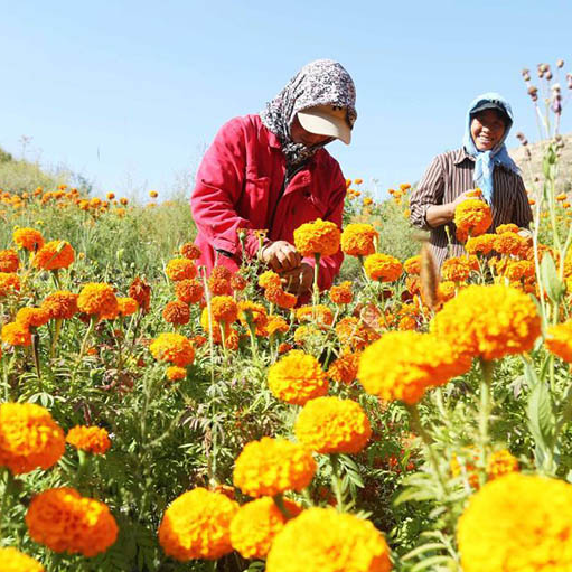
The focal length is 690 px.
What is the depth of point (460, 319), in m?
0.96
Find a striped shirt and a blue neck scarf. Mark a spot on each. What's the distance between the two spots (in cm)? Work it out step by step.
Striped shirt: at (453, 186), depth: about 262.6 cm
Blue neck scarf: at (494, 152), depth: about 258.6 cm
Offset in the image plane: about 18.4 cm
Depth offset = 262.6 - 258.6 = 4.0 cm
Distance = sqrt(offset in the image plane^2 + depth offset^2) = sqrt(18.4^2 + 4.0^2) = 18.8 cm
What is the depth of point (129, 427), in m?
1.24
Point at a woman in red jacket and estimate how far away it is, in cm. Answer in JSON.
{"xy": [278, 177], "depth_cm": 243.9}
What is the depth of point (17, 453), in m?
0.95
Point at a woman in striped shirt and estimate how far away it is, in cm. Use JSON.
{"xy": [471, 176], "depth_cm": 261.0}
